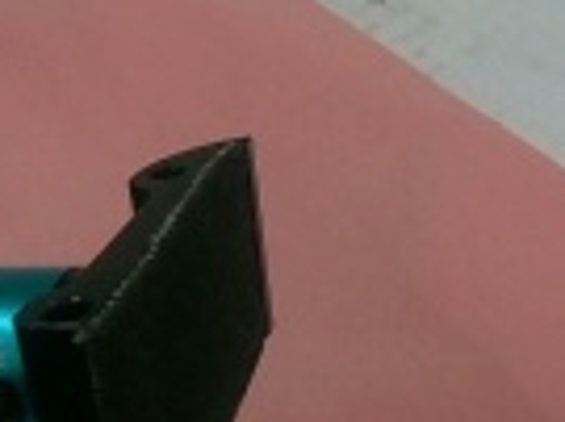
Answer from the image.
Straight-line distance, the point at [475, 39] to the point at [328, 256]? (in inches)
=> roughly 3.8 in
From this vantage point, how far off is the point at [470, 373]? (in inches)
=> 7.6 in from the camera.
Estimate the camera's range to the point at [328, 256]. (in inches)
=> Approximately 8.9 in.
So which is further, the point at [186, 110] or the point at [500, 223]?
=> The point at [186, 110] sits farther back.
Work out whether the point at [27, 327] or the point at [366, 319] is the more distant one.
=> I'd go with the point at [366, 319].
